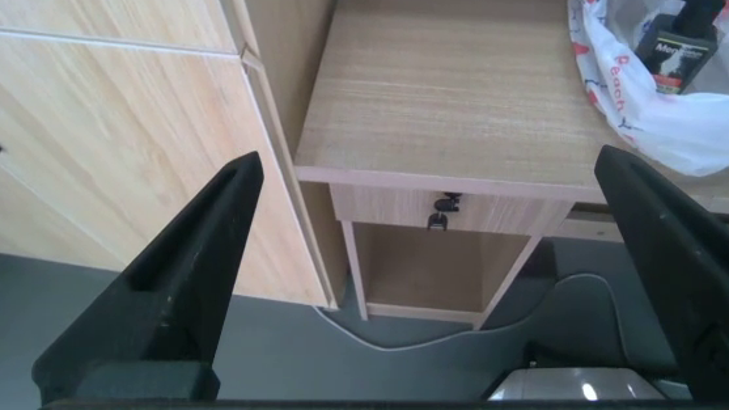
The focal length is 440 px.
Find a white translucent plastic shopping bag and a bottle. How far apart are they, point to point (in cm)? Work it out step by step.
White translucent plastic shopping bag: pixel (694, 129), depth ≈ 41.3 cm
Bottle: pixel (677, 47), depth ≈ 44.5 cm
Gap in the image plane ≈ 8.8 cm
Depth gap = 44.5 - 41.3 = 3.2 cm
Straight-line distance = √(gap in the image plane² + depth gap²) = √(8.8² + 3.2²) = 9.4 cm
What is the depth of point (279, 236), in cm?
70.1
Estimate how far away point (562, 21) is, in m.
0.600
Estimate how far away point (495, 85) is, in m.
0.526
